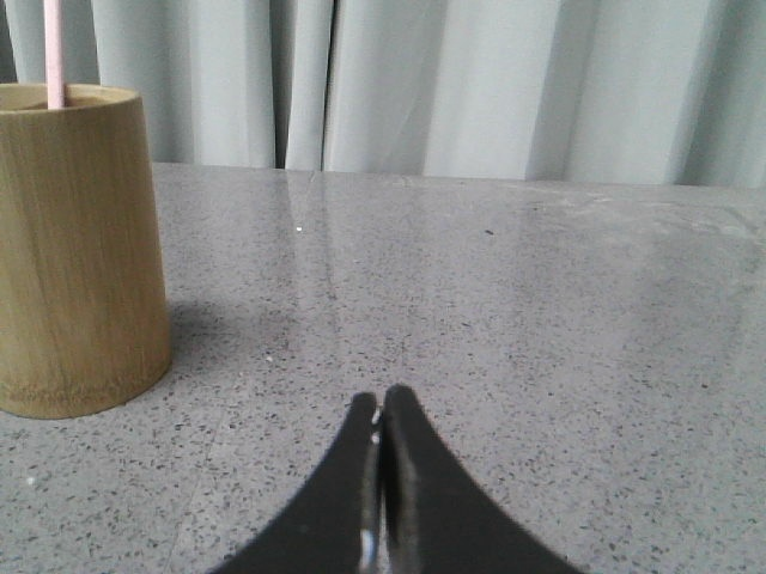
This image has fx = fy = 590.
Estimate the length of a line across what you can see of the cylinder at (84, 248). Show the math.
True size ≈ 14.9 cm
Endpoints: (84, 85), (84, 414)
Size in pixels = 414 - 85 = 329 px
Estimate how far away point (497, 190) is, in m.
0.626
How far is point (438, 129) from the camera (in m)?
0.697
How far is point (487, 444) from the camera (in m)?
0.252
